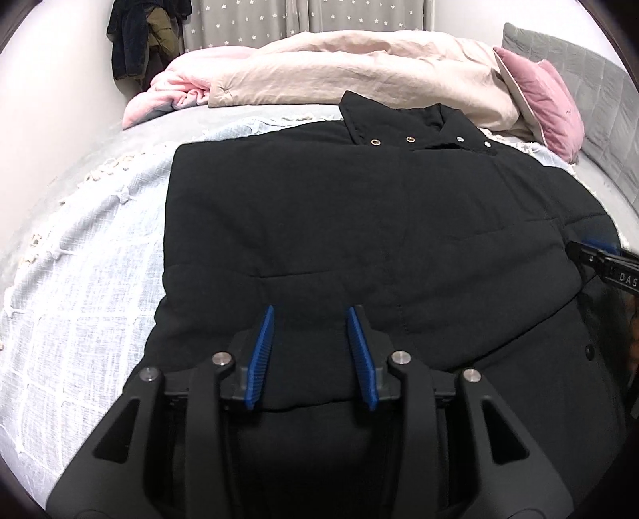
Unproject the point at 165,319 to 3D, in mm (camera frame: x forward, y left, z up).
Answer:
(110, 77, -33)

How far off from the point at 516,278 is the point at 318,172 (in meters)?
0.17

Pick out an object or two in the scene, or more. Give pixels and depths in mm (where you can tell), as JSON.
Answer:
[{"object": "beige duvet", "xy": [359, 67], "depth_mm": 430}, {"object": "pale blue checked blanket", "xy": [80, 279]}, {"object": "pink pillow", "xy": [547, 104]}, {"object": "large black padded jacket", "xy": [359, 223], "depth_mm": 155}]

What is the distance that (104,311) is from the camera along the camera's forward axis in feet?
0.42

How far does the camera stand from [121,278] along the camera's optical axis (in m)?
0.15

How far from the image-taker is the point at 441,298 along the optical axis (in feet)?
0.40

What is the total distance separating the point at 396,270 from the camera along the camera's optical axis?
135 mm

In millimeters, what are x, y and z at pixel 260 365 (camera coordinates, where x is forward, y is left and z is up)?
(84, 19, -40)

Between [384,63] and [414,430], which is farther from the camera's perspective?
[384,63]

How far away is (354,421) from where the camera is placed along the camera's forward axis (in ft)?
0.28

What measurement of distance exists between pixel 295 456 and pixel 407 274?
0.11m

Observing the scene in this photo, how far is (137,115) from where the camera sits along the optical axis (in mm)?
482

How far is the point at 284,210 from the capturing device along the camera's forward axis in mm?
160

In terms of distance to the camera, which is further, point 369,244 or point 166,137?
point 166,137

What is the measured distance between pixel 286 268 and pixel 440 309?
0.296 ft

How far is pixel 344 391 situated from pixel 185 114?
2.196 feet

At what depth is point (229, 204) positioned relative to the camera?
0.16 meters

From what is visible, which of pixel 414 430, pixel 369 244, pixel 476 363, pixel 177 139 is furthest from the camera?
pixel 177 139
